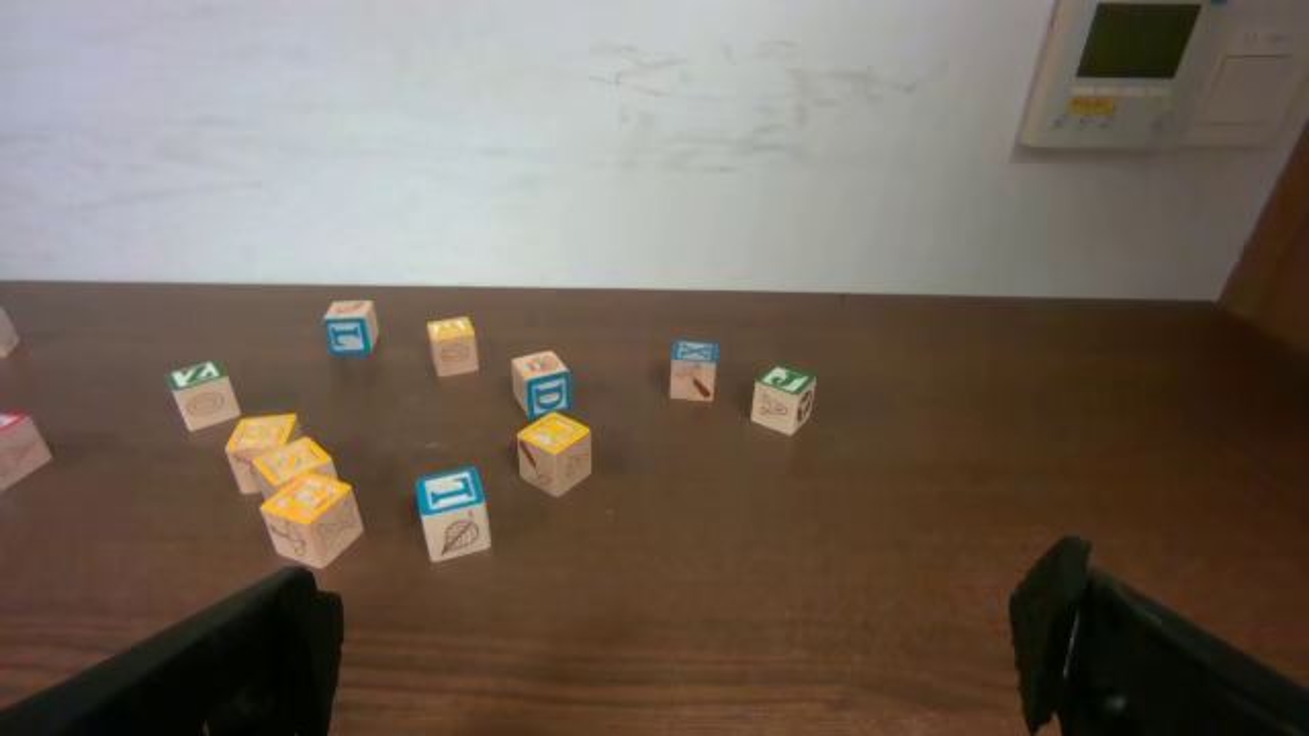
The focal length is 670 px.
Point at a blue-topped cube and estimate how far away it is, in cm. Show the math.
Pixel: (453, 512)
Edges: (445, 473), (463, 555)
Span in pixels = √((463 - 445)² + (555 - 473)²) = 84 px
Physical span ≈ 4.1 cm
Distance from the camera = focal length × physical span / span in pixels = 670 × 4.1 / 84 = 32.7 cm
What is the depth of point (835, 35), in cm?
52.8
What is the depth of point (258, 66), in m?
0.53
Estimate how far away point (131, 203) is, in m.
0.58
